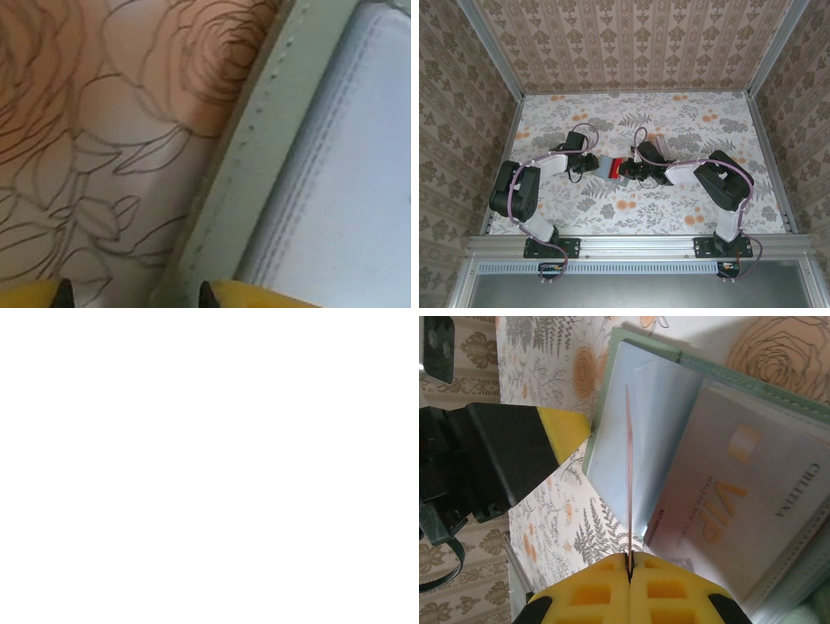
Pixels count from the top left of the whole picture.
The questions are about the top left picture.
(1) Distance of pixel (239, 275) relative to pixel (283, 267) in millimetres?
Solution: Approx. 8 mm
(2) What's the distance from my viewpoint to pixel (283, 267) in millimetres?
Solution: Approx. 108 mm
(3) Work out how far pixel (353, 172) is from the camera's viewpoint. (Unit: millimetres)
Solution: Approx. 109 mm
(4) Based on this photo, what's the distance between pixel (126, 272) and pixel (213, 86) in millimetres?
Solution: Approx. 34 mm
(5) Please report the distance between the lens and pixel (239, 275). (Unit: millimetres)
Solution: Approx. 105 mm
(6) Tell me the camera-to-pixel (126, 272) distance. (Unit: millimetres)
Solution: Approx. 104 mm
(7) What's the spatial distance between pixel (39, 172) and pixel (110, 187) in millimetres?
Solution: Approx. 12 mm
